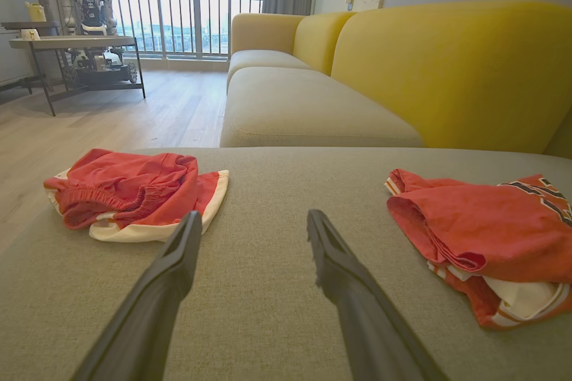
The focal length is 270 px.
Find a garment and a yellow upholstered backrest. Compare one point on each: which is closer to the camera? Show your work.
Garment: pixel (124, 194), depth ≈ 30.2 cm
Yellow upholstered backrest: pixel (475, 67), depth ≈ 62.9 cm
Compare the depths: 30.2 < 62.9
Closer to the camera: garment
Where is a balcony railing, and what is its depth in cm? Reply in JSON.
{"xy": [176, 18], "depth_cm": 350.9}
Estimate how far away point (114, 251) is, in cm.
26.9
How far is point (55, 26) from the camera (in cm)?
240.7
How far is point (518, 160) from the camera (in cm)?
50.5
